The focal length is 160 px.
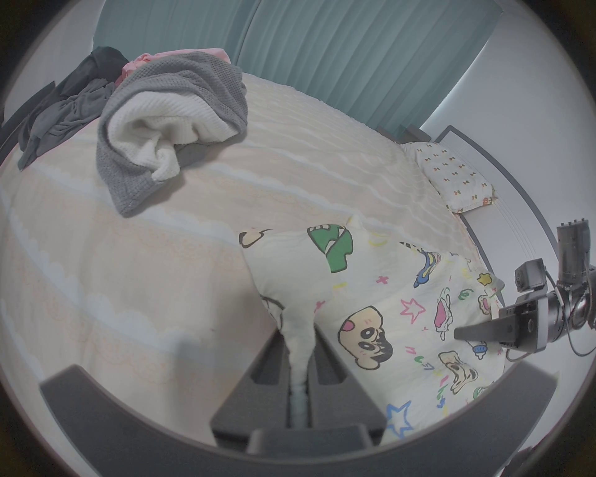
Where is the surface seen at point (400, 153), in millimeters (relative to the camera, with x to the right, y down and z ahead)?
(593, -485, 757)

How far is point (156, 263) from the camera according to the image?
0.082 metres

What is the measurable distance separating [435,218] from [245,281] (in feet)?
1.736

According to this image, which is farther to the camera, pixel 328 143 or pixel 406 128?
pixel 406 128

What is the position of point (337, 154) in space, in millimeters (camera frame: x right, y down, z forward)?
(78, -162, 285)

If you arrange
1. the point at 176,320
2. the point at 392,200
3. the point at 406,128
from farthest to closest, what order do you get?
1. the point at 406,128
2. the point at 392,200
3. the point at 176,320

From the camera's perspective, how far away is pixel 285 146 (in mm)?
223

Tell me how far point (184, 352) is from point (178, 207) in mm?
102

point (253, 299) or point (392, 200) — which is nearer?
point (253, 299)

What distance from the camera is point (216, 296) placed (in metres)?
0.088

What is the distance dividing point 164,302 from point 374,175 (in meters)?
0.372

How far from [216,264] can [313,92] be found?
4.796ft

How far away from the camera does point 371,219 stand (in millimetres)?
203

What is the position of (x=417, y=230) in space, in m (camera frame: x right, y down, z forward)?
(0.226, -0.014, 0.258)

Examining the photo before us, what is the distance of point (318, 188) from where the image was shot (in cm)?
19.1

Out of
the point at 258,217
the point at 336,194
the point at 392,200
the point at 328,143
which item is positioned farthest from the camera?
the point at 328,143

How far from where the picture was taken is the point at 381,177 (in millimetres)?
319

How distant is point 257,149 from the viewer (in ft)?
0.627

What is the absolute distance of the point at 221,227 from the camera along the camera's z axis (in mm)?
116

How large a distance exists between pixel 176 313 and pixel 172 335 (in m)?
0.013

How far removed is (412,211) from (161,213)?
408mm

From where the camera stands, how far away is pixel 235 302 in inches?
3.59

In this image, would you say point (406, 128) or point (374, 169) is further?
point (406, 128)
